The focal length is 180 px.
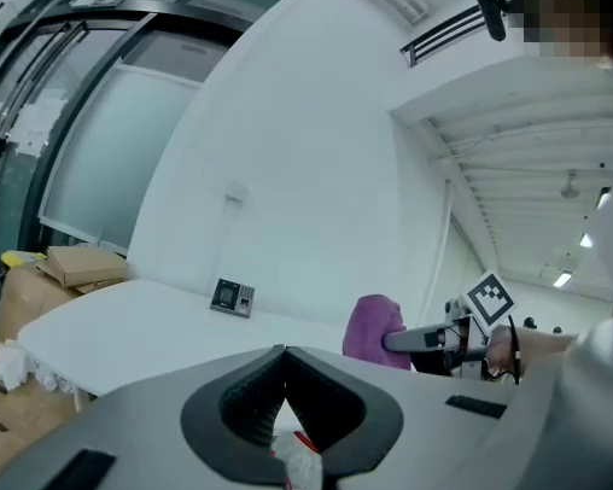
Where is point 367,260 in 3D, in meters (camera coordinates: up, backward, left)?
(-0.099, -1.233, -0.419)

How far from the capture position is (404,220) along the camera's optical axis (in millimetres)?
1437

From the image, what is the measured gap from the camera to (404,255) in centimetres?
146.3

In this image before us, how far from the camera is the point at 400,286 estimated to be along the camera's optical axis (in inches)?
57.50

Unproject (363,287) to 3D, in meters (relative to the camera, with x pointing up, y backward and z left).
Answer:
(-0.292, -1.233, -0.403)

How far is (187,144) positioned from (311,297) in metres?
1.013

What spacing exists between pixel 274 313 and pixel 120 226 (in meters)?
1.080

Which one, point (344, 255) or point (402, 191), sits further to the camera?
point (402, 191)

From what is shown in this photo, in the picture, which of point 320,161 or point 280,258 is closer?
point 280,258

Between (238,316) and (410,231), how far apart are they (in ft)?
4.917

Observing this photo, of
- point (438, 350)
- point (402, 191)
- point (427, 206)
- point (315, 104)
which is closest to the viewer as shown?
point (438, 350)

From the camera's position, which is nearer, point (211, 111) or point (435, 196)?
point (211, 111)

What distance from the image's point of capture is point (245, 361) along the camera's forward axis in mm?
75

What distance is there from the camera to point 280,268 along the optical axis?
0.923 metres

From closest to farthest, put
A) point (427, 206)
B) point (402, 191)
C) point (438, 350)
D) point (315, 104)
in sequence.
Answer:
point (438, 350), point (315, 104), point (402, 191), point (427, 206)

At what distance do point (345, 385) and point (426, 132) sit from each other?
2.080 m

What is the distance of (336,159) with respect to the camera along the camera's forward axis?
3.507 ft

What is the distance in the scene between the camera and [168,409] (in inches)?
1.36

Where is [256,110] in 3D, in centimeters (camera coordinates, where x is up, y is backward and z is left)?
(71.1, -82.2, 23.9)

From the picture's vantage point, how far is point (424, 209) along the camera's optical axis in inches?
63.26

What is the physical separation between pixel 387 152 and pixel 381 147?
0.071 m

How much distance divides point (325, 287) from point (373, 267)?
1.399ft

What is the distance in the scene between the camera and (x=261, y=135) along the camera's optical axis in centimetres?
84.4
